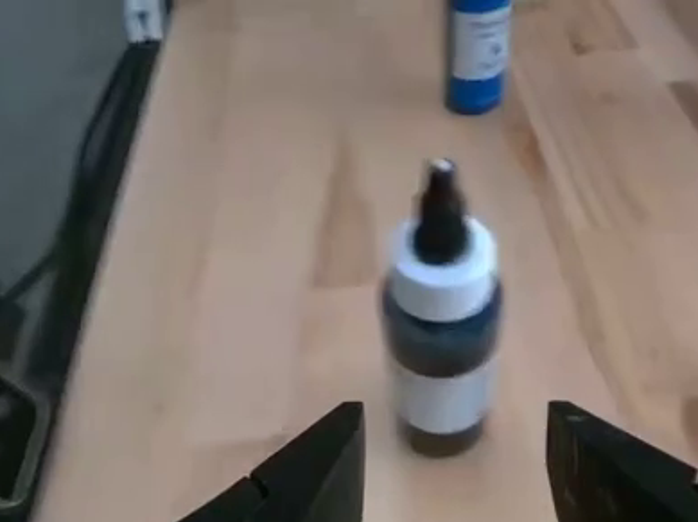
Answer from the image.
1. Does the blue bottle at (478, 27) lie on the left-hand or right-hand side of the gripper?
right
2. 40 centimetres forward along the gripper axis — would that still leave it short of the blue bottle at (478, 27)? Yes or no?
no
3. How far up or down in the gripper frame must the TCP shift to be aligned with the blue bottle at (478, 27) in cm? Roughly is fine.
up 9
